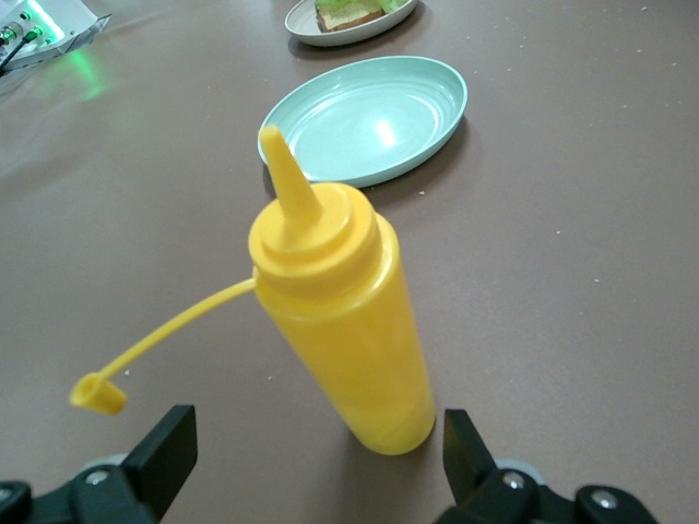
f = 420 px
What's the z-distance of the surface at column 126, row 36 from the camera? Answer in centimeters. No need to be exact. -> It's about 86 cm away.
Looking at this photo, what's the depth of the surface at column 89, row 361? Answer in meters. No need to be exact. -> Depth: 0.31 m.
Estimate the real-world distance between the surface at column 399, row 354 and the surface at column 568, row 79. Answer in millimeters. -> ~360 mm
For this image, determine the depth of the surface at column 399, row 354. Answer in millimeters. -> 145 mm.
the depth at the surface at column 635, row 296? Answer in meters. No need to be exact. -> Approximately 0.24 m.
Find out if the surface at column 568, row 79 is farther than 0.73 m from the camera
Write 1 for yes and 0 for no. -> 0
